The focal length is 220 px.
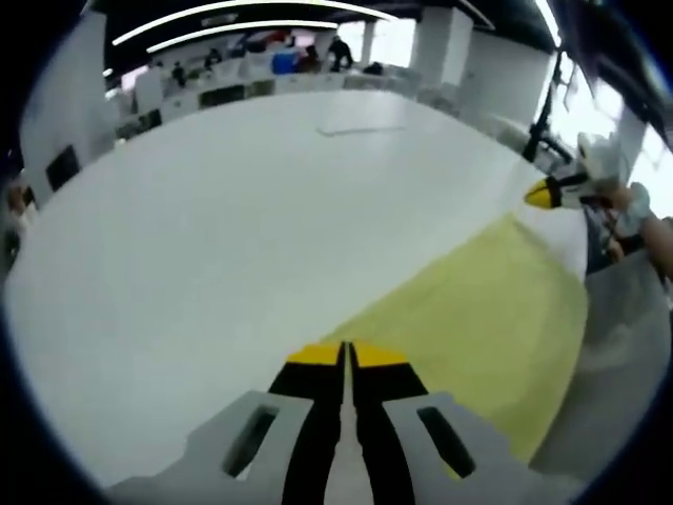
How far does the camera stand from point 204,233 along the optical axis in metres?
0.22

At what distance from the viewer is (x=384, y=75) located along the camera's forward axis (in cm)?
221.3

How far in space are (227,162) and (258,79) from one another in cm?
206.3

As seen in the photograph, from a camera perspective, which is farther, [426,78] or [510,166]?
[426,78]

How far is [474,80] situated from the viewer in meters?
2.95

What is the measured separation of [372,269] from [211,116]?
29.96 inches

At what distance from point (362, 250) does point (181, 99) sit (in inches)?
87.78

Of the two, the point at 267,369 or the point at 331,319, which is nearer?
the point at 267,369

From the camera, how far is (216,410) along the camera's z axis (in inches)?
4.28

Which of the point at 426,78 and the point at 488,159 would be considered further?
the point at 426,78

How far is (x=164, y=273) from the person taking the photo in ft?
0.58

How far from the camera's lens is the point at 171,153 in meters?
0.37

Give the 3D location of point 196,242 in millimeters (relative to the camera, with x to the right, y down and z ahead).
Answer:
(-167, -6, 211)

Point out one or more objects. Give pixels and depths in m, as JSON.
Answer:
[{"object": "yellow garment", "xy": [484, 326], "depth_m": 0.167}]

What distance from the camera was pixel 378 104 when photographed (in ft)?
2.40

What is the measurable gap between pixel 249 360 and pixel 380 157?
0.37 meters

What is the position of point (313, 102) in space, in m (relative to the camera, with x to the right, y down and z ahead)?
(-0.112, -0.518, 0.676)

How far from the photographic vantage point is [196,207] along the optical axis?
0.818 ft
